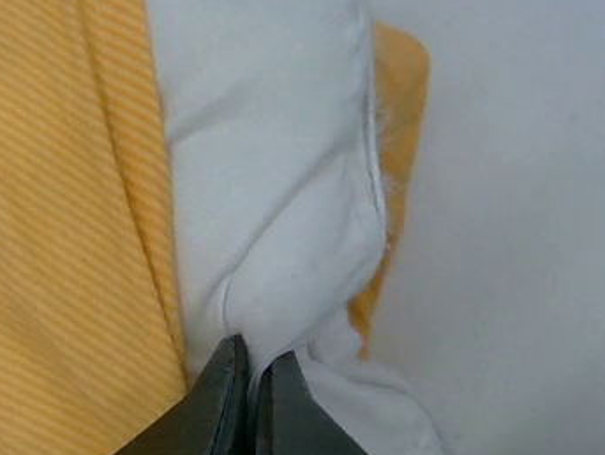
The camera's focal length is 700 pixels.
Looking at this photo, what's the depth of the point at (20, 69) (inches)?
Depth: 7.3 in.
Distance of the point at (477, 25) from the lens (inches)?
Roughly 20.1 in from the viewpoint.
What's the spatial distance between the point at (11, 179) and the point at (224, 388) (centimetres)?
Somewhere around 10.1 cm.
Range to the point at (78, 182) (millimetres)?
Close to 173 mm.
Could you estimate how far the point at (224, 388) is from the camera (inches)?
Approximately 4.3 in.
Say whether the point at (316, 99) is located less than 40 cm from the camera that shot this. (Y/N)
Y.
